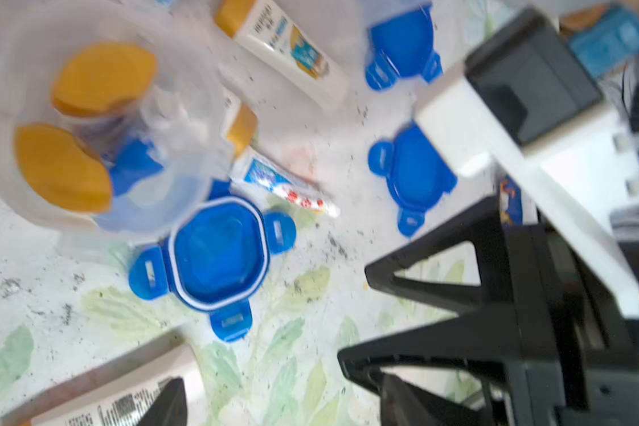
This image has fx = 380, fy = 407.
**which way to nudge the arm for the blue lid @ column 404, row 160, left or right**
Right!

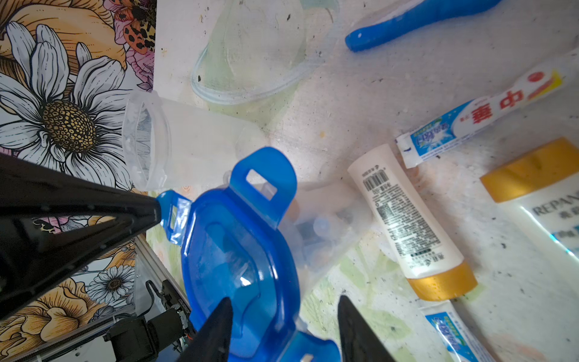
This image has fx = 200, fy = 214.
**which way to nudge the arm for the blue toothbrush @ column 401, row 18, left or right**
Right!

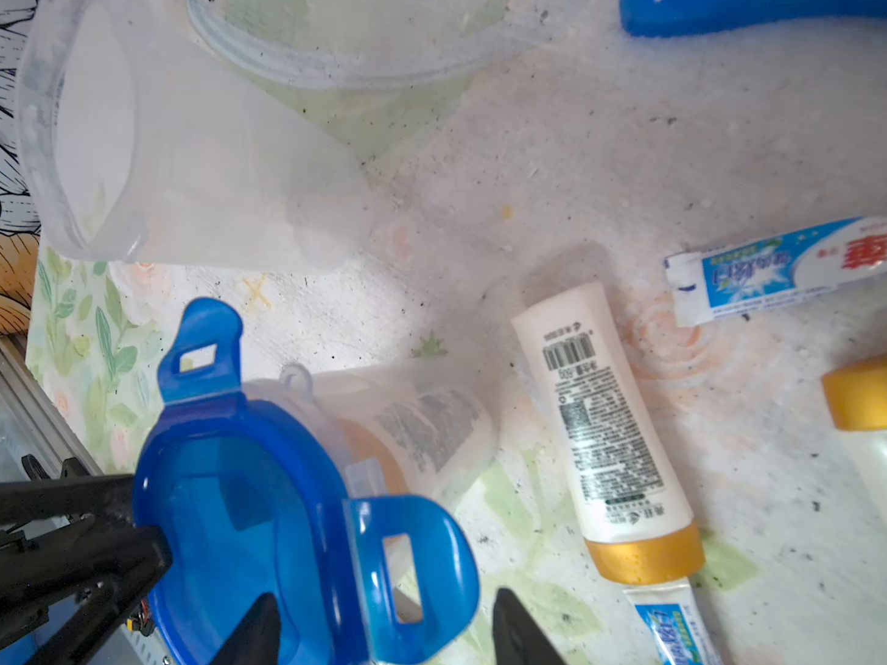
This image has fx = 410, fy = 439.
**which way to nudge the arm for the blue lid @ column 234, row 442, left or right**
Left!

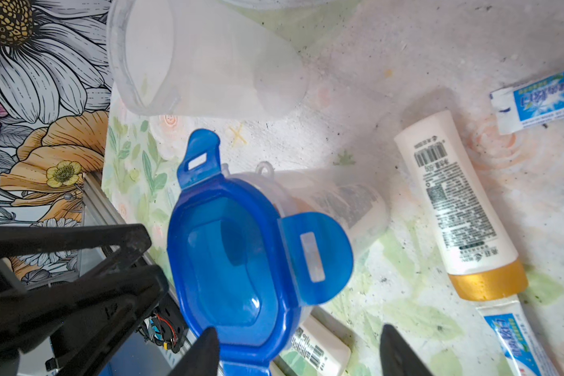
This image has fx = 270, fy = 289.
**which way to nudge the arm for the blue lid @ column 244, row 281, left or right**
Left!

